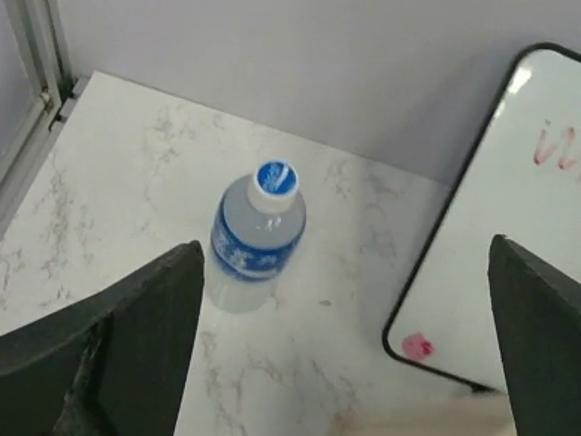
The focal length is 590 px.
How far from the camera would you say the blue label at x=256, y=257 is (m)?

0.409

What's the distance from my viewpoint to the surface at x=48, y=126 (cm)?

62.0

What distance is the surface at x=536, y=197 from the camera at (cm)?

45.4

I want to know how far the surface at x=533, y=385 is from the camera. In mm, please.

111

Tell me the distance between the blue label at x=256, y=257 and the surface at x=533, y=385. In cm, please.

30.6

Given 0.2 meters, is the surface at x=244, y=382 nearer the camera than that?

No.

